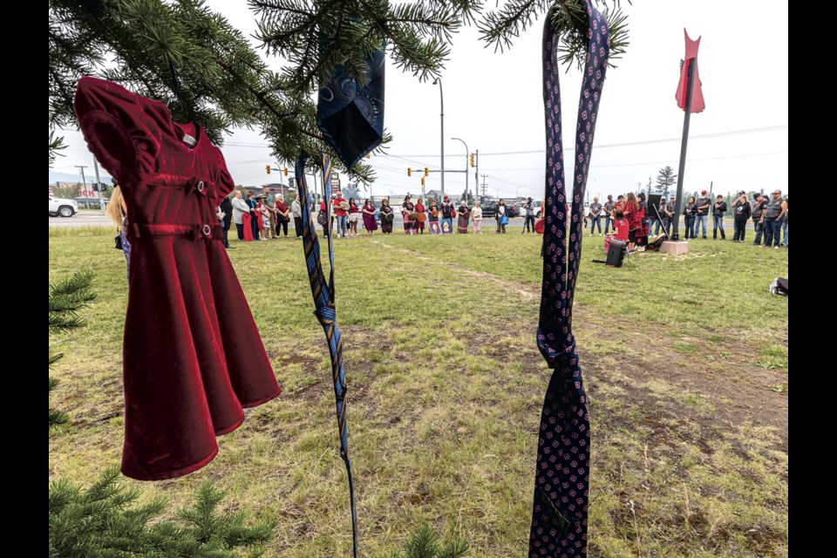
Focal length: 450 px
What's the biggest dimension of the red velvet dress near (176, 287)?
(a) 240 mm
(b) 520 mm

(b)

